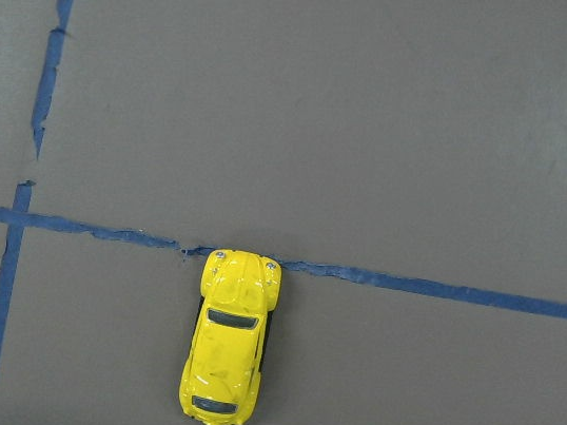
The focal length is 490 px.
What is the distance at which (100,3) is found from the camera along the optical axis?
1.058 ft

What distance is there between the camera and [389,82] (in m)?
0.324

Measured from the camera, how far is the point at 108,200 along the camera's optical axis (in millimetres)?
316

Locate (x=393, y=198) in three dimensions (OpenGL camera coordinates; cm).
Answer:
(7.2, 0.9, -32.0)

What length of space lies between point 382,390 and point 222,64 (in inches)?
9.24

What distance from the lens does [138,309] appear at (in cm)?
31.3

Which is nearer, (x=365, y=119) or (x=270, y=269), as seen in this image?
(x=270, y=269)

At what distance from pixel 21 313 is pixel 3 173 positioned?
91 millimetres

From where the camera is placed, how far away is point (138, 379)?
1.021 ft

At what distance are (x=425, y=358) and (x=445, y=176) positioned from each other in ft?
0.386

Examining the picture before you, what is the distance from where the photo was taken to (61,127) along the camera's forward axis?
1.043 feet

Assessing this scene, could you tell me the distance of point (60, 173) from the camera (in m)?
0.317

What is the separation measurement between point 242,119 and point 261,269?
3.90 inches

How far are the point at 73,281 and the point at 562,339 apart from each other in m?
0.316

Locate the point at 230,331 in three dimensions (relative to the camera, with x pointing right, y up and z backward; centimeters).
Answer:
(-3.1, -6.9, -28.5)

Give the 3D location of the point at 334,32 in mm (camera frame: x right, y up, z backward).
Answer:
(34, 120, -325)

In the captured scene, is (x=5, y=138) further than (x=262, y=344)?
Yes

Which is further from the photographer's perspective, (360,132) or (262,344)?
(360,132)

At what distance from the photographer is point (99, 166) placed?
1.041 feet

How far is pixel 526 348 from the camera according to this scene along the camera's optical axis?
31.6 centimetres

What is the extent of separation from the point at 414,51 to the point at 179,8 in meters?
0.159
